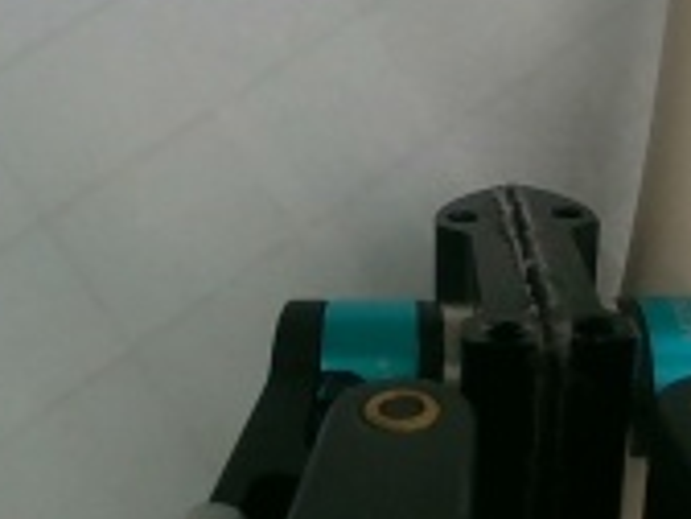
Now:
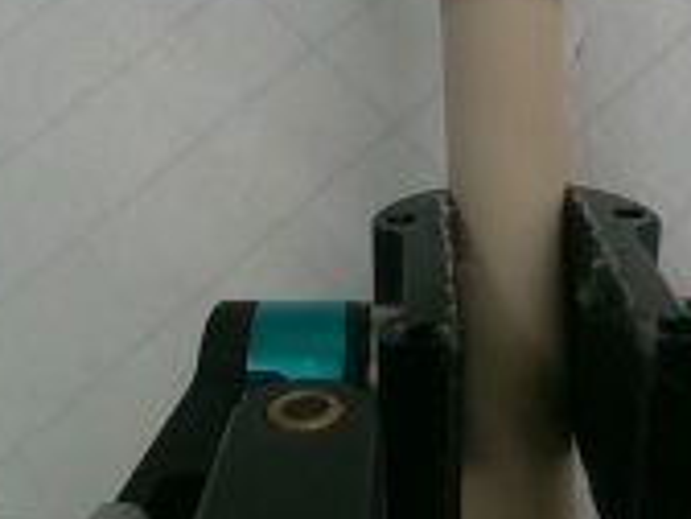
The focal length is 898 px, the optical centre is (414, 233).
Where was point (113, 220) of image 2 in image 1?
out of view
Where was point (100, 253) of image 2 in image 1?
out of view
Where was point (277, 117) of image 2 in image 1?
out of view
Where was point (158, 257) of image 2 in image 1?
out of view
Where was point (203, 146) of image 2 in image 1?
out of view
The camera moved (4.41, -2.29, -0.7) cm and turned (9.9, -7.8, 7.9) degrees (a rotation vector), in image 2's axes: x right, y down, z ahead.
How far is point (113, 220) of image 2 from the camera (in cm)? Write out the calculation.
Same point in image 1: out of view, so can't triangulate
Estimated depth ≈ 13.4 cm
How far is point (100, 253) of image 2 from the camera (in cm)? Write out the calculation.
Same point in image 1: out of view, so can't triangulate
Estimated depth ≈ 13.2 cm
